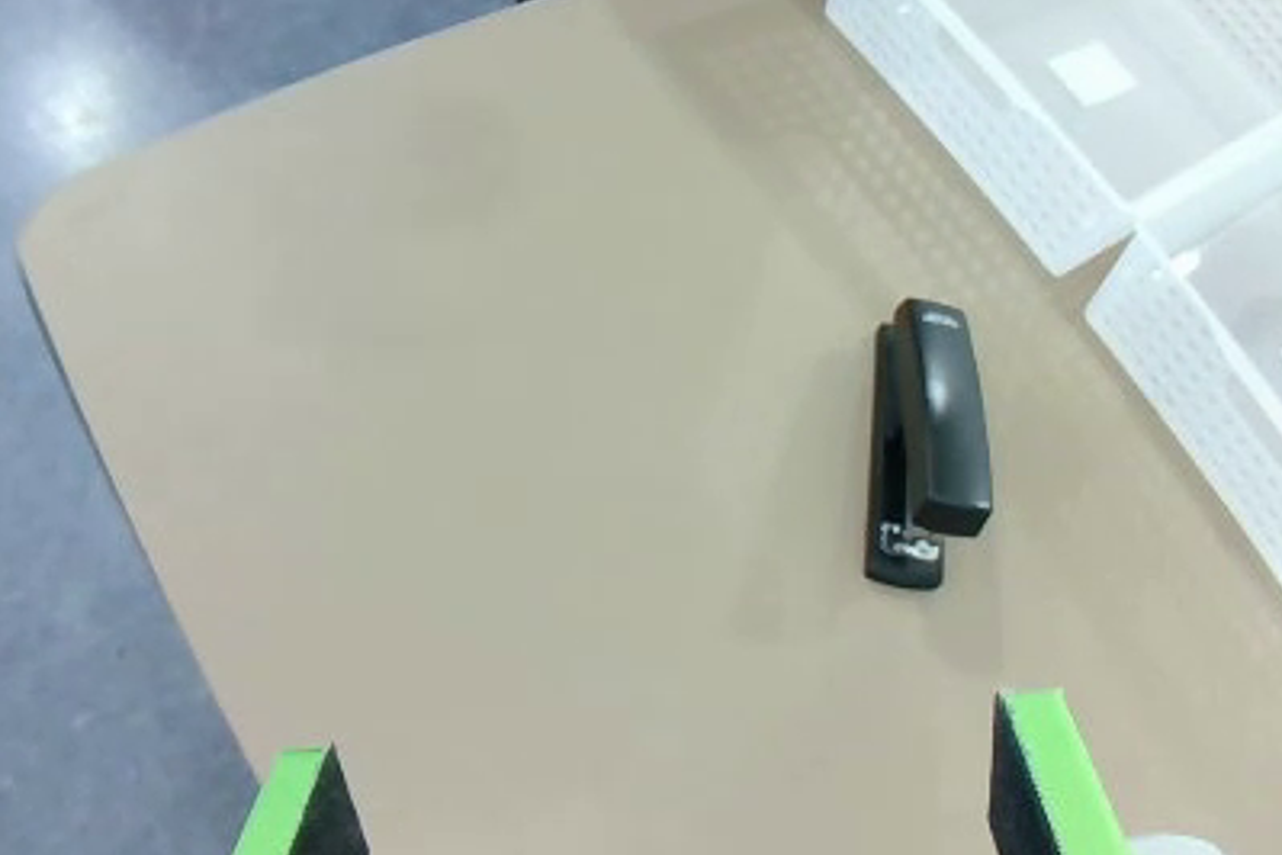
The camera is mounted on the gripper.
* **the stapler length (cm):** 11.9
